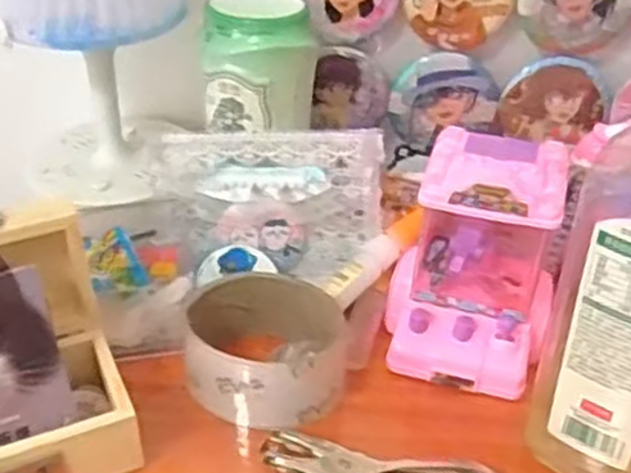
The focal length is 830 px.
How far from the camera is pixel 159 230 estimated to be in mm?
545

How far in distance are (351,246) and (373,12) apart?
0.159 m

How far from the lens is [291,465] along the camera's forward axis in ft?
1.425

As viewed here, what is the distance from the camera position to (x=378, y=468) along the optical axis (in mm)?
426

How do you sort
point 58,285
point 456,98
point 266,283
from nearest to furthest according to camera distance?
point 58,285 → point 266,283 → point 456,98

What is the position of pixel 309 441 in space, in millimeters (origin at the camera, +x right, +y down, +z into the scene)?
(-4, 111, 445)

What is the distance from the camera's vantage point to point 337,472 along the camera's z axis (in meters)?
0.428

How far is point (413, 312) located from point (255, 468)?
0.437ft

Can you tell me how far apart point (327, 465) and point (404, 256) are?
0.159 metres

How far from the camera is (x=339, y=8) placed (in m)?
0.565

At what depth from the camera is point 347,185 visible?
0.535m

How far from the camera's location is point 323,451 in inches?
17.26

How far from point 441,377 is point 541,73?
8.84 inches

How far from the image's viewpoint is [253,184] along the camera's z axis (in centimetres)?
53.0

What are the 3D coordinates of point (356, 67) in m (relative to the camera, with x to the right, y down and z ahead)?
(0.028, -0.118, 0.588)

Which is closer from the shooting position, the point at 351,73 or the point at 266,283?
the point at 266,283

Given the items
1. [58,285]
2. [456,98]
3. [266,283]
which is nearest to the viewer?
[58,285]

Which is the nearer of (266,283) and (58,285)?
(58,285)

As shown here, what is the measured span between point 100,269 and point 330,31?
0.737 ft

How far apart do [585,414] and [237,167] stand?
250 millimetres

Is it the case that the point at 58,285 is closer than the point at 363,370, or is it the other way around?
the point at 58,285

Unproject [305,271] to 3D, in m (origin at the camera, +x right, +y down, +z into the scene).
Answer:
(-0.007, 0.024, 0.557)

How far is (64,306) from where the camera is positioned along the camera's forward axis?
0.457 metres
